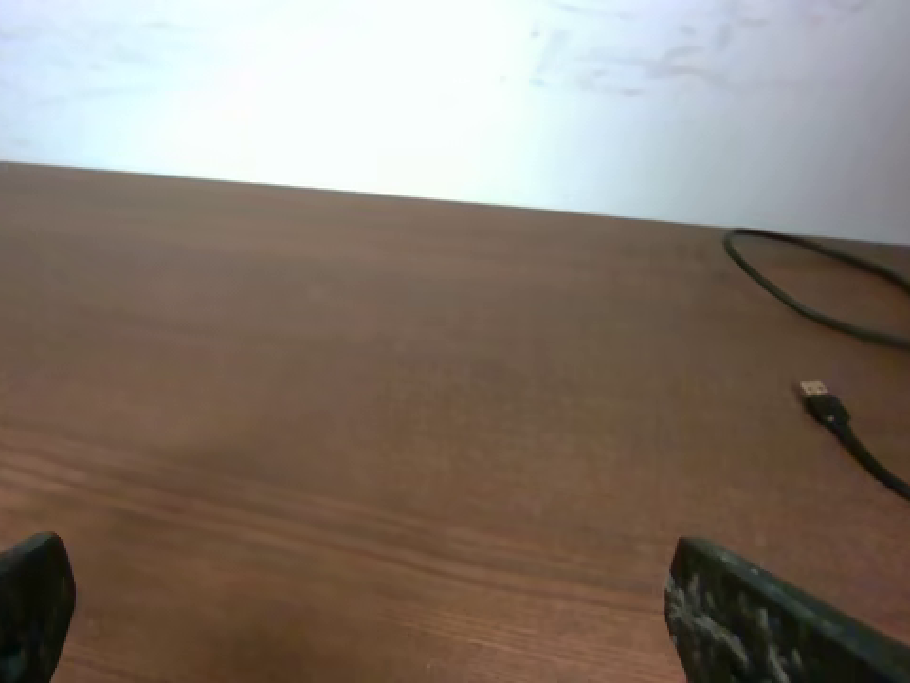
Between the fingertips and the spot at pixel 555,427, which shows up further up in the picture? the spot at pixel 555,427
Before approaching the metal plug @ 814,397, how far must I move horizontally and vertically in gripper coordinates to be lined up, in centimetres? right by 26.3 centimeters and down by 11.1 centimeters
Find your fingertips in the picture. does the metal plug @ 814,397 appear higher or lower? higher
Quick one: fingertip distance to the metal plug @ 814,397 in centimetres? 37.8 centimeters
